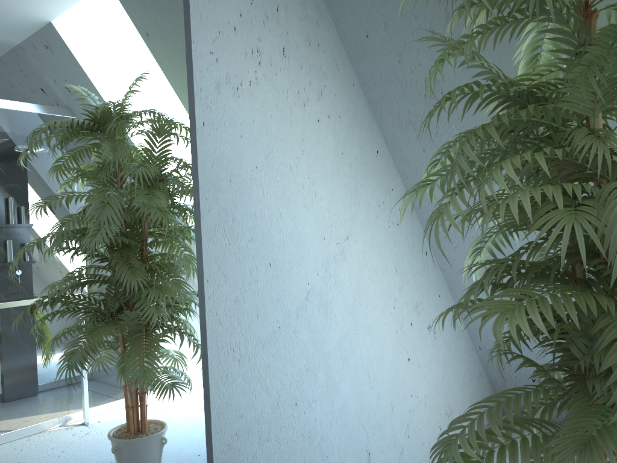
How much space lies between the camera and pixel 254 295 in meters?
1.80

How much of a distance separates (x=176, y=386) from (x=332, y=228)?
2.88ft

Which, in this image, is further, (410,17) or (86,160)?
(410,17)

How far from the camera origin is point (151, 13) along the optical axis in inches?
61.7

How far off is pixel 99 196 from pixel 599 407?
127 cm

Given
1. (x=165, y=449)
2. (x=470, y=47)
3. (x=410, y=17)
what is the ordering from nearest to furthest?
(x=470, y=47) → (x=165, y=449) → (x=410, y=17)

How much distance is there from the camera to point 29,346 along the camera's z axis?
1276mm

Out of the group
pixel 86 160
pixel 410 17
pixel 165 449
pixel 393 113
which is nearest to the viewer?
pixel 86 160

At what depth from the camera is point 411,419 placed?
2519mm

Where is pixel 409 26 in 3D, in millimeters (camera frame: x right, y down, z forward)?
(385, -782, 2036)

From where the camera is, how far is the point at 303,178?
2.02 m

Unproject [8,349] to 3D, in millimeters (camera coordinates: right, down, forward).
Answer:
(-697, 273, 1240)

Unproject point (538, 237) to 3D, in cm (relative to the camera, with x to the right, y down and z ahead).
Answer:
(41, 1, 96)

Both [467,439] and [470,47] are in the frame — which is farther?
[470,47]

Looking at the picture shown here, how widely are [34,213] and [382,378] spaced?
161 cm

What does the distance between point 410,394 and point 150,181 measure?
1.63m

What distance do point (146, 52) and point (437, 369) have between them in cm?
204

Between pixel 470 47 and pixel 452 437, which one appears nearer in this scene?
pixel 452 437

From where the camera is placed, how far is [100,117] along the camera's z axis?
1.43m

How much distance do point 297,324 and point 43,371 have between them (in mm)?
893

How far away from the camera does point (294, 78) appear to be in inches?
78.8

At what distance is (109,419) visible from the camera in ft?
4.65

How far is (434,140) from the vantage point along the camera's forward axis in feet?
7.57
